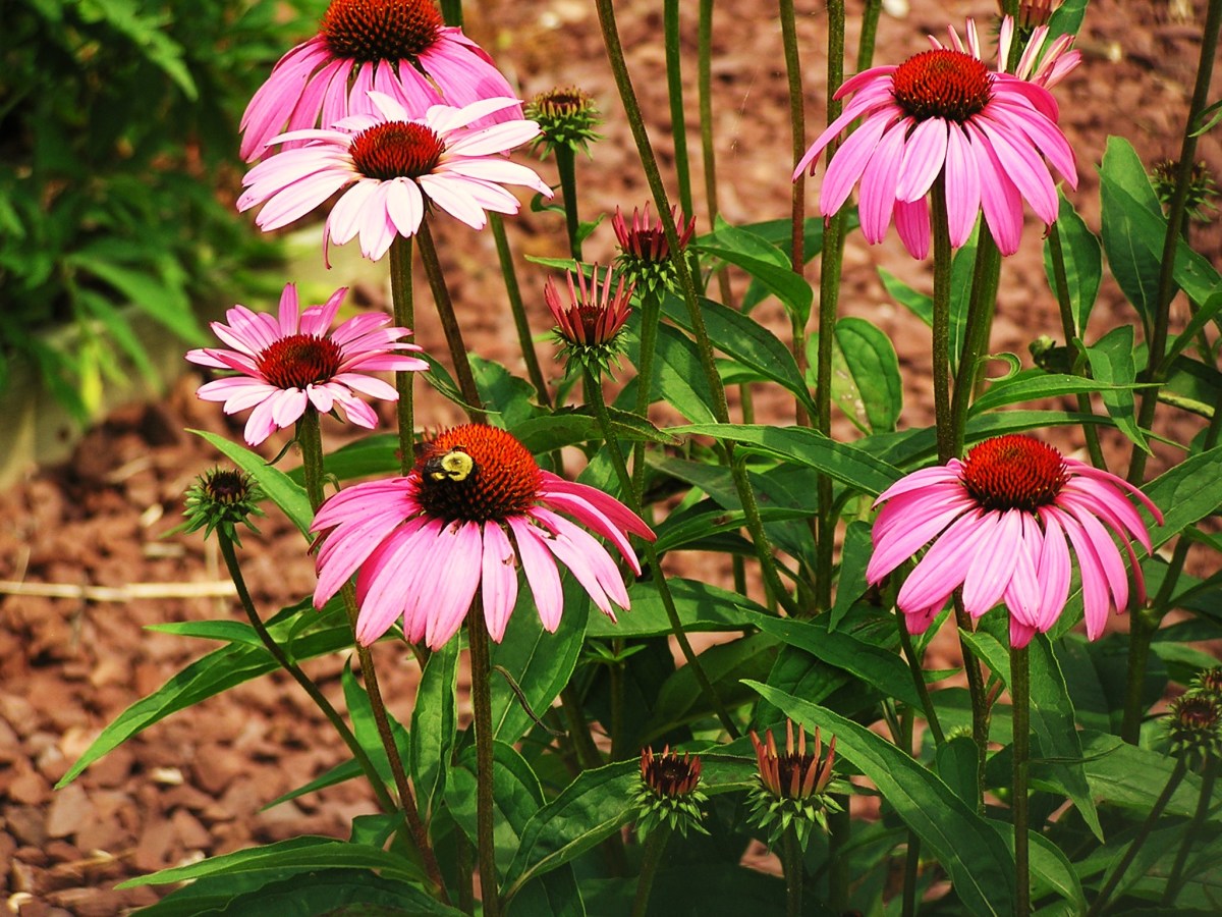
the pale pink coneflower at column 469, row 539 length estimate - 3.5 inches.
gripper opening for the pink petal with notched tip at column 499, row 580 - 0.4 inches.
nearer the camera, the pale pink coneflower at column 469, row 539 or the green leaf at column 288, row 862 - The pale pink coneflower.
farther from viewpoint the flower stem at column 367, row 664 vs the flower disc florets at column 477, row 475 - The flower stem.
the flower disc florets at column 477, row 475 grasp width - 1.3 inches.
